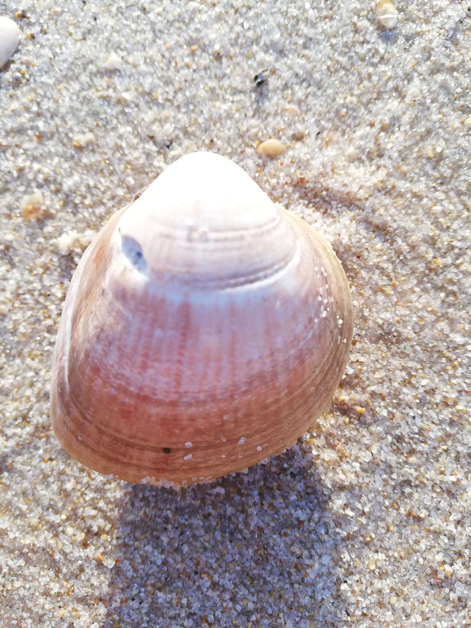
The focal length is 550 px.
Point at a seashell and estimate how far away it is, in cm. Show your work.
Pixel: (198, 331)
Edges: (113, 474), (273, 205)
Span in the image = sqrt((273 - 113)^2 + (474 - 205)^2) = 313 px
Physical span ≈ 4.4 cm
Depth = focal length * physical span / span in the image = 550 * 4.4 / 313 = 7.7 cm
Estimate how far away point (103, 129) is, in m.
0.106
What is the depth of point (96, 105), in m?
0.106
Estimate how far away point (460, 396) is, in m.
0.101
